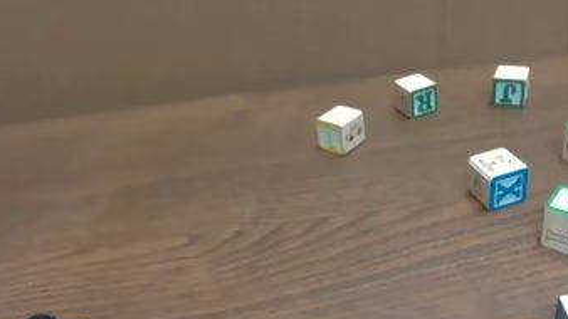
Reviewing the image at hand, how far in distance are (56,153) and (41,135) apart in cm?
5.7

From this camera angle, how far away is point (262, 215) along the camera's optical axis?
41.6 cm

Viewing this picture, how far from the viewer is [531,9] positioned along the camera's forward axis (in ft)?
1.897

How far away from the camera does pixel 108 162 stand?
1.747 ft

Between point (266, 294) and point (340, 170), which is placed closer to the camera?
point (266, 294)

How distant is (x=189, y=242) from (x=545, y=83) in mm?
387

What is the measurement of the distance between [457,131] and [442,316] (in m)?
0.219

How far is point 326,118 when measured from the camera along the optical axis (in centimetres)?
46.9

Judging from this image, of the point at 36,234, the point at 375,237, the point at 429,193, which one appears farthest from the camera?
the point at 36,234

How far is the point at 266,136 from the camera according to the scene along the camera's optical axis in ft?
1.721

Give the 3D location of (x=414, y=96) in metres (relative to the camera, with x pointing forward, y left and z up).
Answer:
(0.498, -0.122, 0.058)

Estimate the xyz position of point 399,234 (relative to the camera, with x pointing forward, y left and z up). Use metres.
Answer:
(0.373, -0.080, -0.052)

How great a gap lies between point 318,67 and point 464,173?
0.255 metres

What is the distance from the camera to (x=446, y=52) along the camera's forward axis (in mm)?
607

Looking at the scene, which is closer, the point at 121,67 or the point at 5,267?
the point at 5,267

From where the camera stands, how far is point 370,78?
628mm

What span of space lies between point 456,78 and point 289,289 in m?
0.344

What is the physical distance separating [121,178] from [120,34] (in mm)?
200

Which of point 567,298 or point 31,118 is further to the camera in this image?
point 31,118

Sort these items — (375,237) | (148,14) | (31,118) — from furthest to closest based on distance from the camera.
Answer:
(31,118) → (148,14) → (375,237)

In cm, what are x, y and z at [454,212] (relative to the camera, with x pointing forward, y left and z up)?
(38.3, -12.3, -3.8)

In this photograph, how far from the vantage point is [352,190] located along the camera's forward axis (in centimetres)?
42.6

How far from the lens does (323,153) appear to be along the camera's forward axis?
0.482 metres
